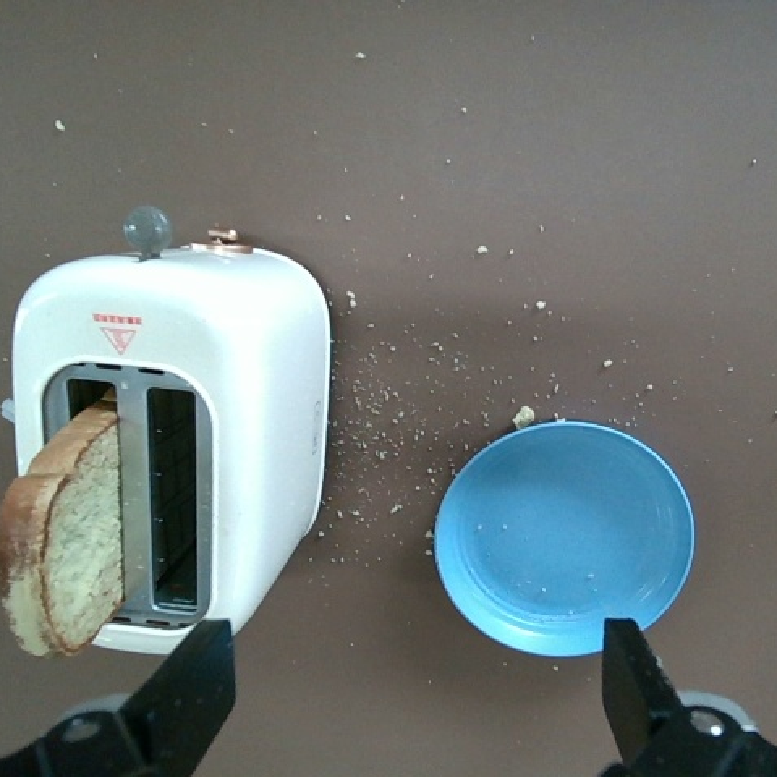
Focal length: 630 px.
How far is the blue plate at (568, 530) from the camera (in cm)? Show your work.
Actual span ≈ 19.5 cm
Edge pixels: (449, 595), (678, 480)
Apparent span = √((678 − 449)² + (595 − 480)²) = 256 px
Distance = focal length × actual span / apparent span = 630 × 19.5 / 256 = 48.0 cm
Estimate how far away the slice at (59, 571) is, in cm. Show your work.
Actual span ≈ 10.0 cm
Edge pixels: (55, 436), (62, 653)
Apparent span = √((62 − 55)² + (653 − 436)²) = 217 px
Distance = focal length × actual span / apparent span = 630 × 10.0 / 217 = 29.0 cm
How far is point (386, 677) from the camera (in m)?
0.54
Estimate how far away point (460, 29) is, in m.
0.41
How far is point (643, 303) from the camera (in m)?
0.45
